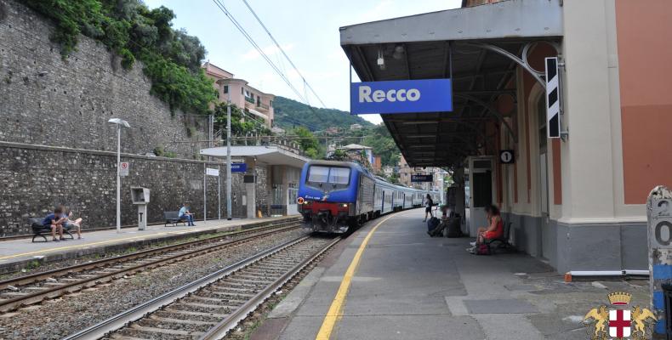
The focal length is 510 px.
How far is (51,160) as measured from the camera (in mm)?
20188

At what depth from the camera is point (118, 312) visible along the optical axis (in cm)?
691

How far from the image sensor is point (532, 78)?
1008 cm

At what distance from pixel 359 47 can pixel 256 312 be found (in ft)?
15.7

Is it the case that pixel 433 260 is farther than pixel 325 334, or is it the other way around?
pixel 433 260

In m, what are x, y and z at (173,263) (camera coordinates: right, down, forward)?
(-3.90, 2.26, 12.29)

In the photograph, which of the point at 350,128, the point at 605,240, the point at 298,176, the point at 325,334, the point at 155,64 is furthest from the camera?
the point at 350,128

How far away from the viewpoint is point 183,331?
229 inches

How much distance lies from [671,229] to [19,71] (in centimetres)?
2711

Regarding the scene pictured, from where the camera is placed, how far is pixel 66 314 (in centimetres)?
705

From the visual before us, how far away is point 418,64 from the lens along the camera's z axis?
10688 millimetres

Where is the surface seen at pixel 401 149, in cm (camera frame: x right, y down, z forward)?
(298, -96, 2339)

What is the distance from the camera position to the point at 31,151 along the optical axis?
63.0ft

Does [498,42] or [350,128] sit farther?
[350,128]

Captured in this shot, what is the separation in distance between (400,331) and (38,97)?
26.0 metres

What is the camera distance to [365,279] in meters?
8.52

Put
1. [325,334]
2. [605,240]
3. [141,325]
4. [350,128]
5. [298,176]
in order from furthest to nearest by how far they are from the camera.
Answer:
[350,128] > [298,176] > [605,240] > [141,325] > [325,334]

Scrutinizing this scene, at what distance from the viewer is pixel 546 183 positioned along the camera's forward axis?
9898 mm

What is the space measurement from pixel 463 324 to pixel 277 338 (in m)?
1.95

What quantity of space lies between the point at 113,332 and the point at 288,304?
7.07ft

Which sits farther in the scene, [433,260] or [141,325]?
[433,260]

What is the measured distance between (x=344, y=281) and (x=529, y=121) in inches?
211

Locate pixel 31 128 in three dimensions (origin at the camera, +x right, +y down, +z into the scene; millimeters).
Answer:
(-14852, -2009, 24859)
